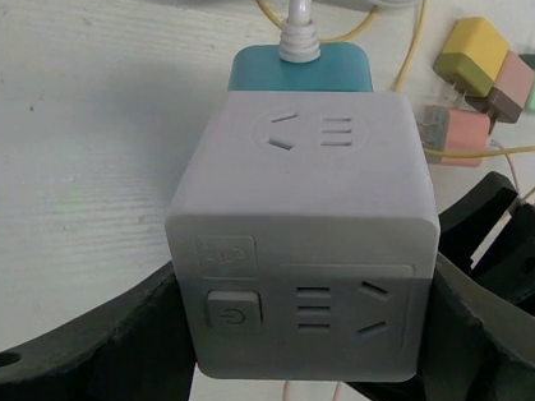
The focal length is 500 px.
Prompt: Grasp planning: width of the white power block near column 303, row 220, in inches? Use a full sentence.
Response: Edge to edge, the white power block near column 303, row 220 spans 2.3 in.

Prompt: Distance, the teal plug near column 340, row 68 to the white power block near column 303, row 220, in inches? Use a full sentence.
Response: The straight-line distance between the teal plug near column 340, row 68 and the white power block near column 303, row 220 is 3.5 in.

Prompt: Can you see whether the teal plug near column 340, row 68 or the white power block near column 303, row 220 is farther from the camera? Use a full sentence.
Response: Depth comparison of the teal plug near column 340, row 68 and the white power block near column 303, row 220: the farther is the teal plug.

